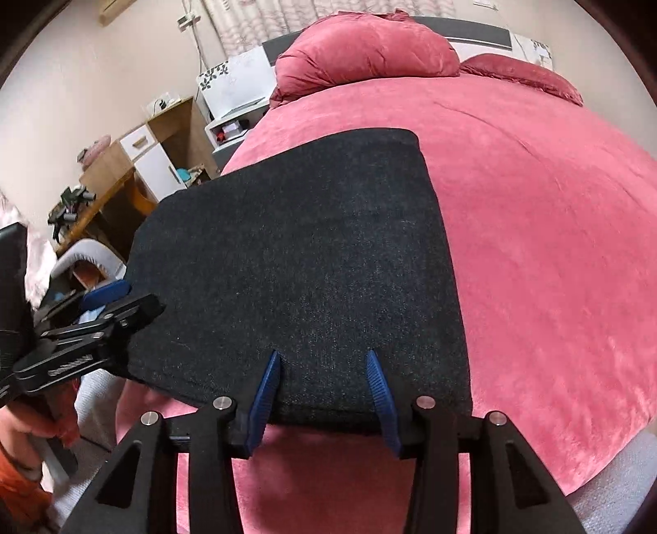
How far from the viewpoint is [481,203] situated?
0.20 m

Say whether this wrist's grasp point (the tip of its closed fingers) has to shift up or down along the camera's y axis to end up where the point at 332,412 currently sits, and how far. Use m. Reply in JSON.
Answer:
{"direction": "down", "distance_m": 0.021}

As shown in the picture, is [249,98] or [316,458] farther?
[249,98]

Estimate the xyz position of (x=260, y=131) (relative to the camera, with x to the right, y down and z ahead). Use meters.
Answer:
(-0.167, -0.422, 0.584)

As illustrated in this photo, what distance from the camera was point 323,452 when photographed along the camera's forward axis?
4.85 inches

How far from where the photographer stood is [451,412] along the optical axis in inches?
2.59

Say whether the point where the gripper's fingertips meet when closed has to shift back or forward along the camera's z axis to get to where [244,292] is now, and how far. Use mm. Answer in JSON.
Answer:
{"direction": "forward", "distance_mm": 30}

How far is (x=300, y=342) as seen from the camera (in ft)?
0.42

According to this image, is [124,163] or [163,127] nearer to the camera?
[124,163]

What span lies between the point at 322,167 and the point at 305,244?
0.07 m

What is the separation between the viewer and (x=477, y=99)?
400 mm

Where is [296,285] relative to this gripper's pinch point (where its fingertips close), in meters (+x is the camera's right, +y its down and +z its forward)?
(-0.016, -0.036, 0.020)

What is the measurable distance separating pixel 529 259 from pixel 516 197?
3.32 inches

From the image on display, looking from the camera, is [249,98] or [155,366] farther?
[249,98]

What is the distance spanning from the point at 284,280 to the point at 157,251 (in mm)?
149

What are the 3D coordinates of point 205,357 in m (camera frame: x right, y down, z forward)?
(-0.069, 0.043, 0.134)

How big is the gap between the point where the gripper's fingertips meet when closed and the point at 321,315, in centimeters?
2.0

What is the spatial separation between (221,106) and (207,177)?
581mm

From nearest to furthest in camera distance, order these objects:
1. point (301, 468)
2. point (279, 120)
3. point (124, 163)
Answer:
point (301, 468) → point (279, 120) → point (124, 163)

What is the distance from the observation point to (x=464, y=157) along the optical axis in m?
0.24

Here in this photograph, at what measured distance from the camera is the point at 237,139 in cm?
139.5

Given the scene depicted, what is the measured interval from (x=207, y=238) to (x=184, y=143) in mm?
2089

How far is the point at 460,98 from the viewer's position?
41.1 cm

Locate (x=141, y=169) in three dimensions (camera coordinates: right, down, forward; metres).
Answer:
(-0.946, -0.605, 0.961)

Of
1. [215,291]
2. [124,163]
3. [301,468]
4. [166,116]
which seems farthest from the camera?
[166,116]

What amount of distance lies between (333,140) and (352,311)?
6.20 inches

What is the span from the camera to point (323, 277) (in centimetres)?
14.7
